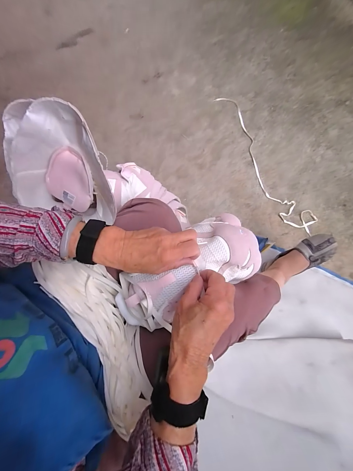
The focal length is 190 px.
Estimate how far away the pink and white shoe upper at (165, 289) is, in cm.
35.0
